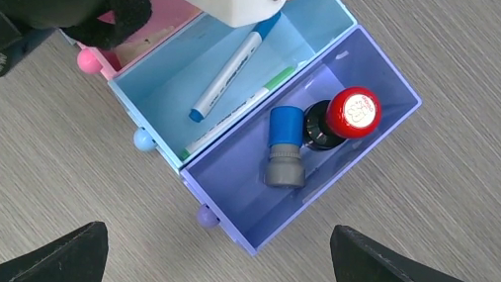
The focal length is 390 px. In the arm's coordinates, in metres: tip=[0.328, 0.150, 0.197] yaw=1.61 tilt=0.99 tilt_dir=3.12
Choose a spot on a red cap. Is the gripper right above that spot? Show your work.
Red cap: pixel (354, 113)
Where the gripper would land: (200, 232)
Gap right in the picture ≈ 0.100 m
Gap up in the picture ≈ 0.082 m
Picture right, in the arm's axes = (cos(yaw), sin(yaw)) = (cos(1.61), sin(1.61)) = (-0.039, 0.999)
Picture up, in the arm's axes = (-sin(yaw), cos(yaw)) = (-0.999, -0.039)
Move = gap right × picture right + gap up × picture up = 0.100 × (-0.039, 0.999) + 0.082 × (-0.999, -0.039) = (-0.086, 0.097) m
Target = tip + move = (0.328, 0.150) + (-0.086, 0.097) = (0.242, 0.247) m
Distance to move = √((-0.086)² + 0.097²) = 0.130 m
Lined up (within 0.02 m)? 0.130 ≥ 0.02, so no
